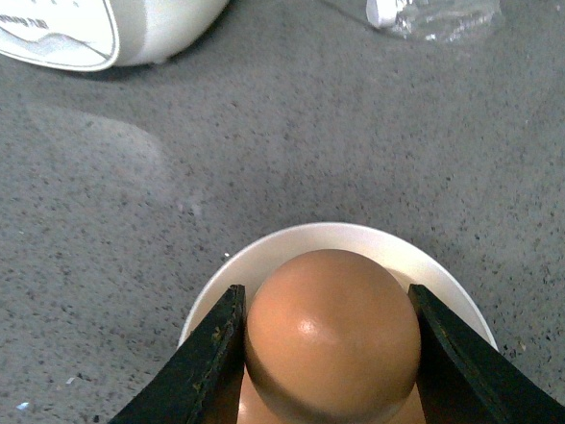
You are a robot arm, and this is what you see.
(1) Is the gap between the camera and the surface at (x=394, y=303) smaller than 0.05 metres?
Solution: no
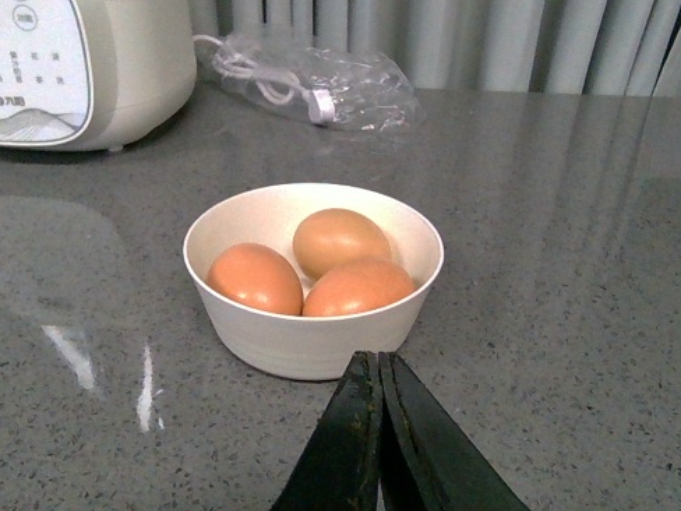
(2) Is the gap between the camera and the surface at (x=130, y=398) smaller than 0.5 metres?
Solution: yes
